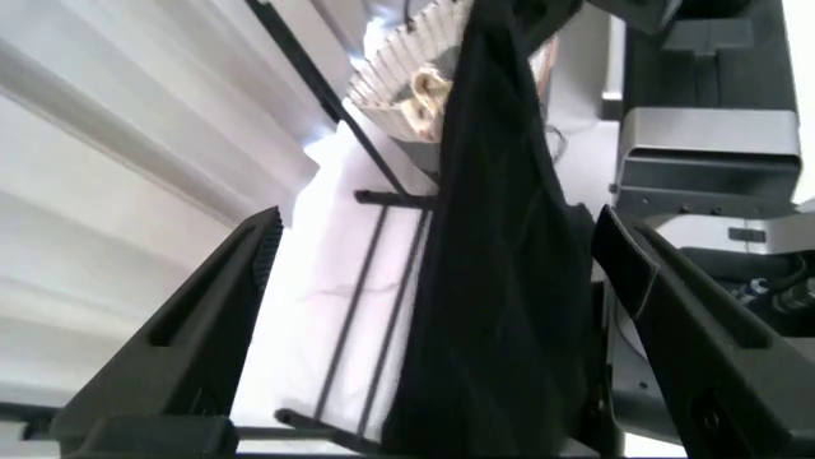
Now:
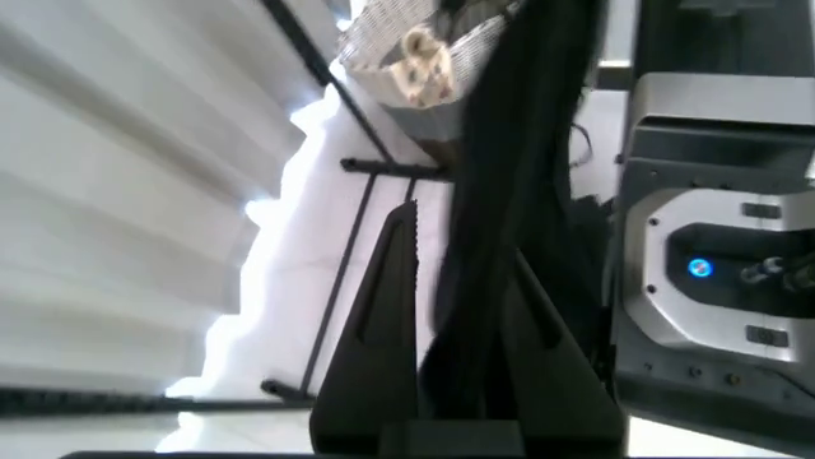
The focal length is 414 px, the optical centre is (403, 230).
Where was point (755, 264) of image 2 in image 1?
[743, 285]
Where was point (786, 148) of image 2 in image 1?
[770, 176]
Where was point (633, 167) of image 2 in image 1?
[626, 196]
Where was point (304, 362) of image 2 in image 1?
[318, 390]
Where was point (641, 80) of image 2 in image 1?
[630, 114]
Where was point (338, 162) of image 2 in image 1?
[352, 194]
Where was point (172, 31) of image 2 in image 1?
[198, 74]
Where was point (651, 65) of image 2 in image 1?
[639, 100]
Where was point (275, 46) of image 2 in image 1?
[292, 86]
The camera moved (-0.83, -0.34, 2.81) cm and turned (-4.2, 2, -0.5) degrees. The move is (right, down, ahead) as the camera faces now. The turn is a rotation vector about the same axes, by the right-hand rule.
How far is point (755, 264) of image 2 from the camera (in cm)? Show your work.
Same point in image 1: (743, 285)
Lens distortion: small
Corrected for the turn = (743, 285) rotated by (4.2, -2, 0.5) degrees = (717, 256)
Parallax in x = 717 - 755 = -38 px
Pixels from centre = 717 - 403 = 314 px
Depth = (focal length * move right - pixels from centre * move ahead) / parallax = (414 * (-0.83) - 314 * 2.81) / (-38) = (-343.62 - 882.34) / (-38) = -1225.96 / (-38) = 32.3 cm
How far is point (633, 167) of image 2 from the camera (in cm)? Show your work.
Same point in image 1: (626, 196)
Lens distortion: small
Corrected for the turn = (626, 196) rotated by (4.2, -2, 0.5) degrees = (610, 168)
Parallax in x = 610 - 633 = -23 px
Pixels from centre = 610 - 403 = 207 px
Depth = (focal length * move right - pixels from centre * move ahead) / parallax = (414 * (-0.83) - 207 * 2.81) / (-23) = (-343.62 - 581.67) / (-23) = -925.29 / (-23) = 40.2 cm
